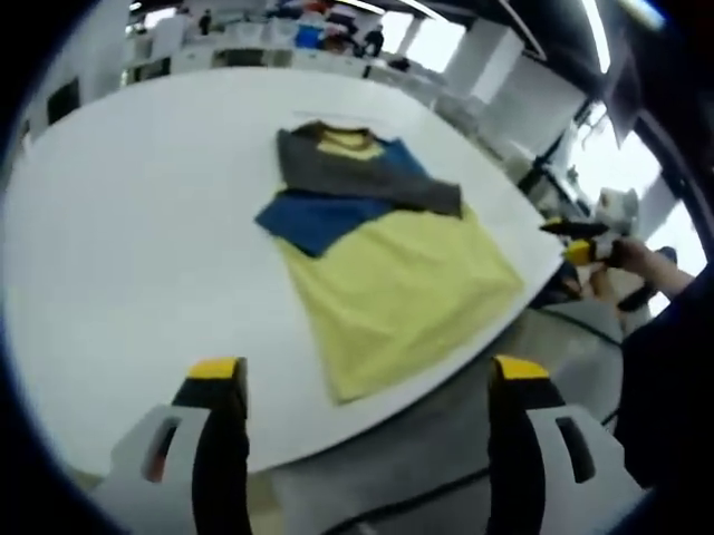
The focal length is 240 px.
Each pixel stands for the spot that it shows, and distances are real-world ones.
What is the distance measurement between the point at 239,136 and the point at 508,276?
53.3cm

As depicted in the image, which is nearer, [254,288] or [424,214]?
[254,288]

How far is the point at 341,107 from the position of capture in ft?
1.85

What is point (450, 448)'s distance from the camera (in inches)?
6.49

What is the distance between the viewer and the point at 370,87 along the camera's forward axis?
2.869 feet

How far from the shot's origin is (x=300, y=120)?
0.44 m

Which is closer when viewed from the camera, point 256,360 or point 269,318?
point 256,360

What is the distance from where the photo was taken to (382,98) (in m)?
0.79

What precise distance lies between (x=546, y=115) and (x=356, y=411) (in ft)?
17.12

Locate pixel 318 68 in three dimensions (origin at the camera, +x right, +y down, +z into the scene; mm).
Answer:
(-470, -1890, 1732)

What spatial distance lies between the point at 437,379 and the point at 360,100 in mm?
801

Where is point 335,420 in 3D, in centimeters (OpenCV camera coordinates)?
(-2.5, 13.0, 16.0)

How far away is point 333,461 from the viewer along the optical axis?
13.7cm

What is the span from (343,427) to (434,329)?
0.14m

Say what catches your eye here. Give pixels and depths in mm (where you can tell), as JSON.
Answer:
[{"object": "shirt", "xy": [391, 279], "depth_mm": 262}, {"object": "white table", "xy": [134, 223]}, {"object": "folded-over dark sleeves", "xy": [374, 178], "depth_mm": 363}]

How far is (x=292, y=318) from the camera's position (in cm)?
20.1

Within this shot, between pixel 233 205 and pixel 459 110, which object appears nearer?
pixel 233 205

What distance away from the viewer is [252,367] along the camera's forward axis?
0.16 metres
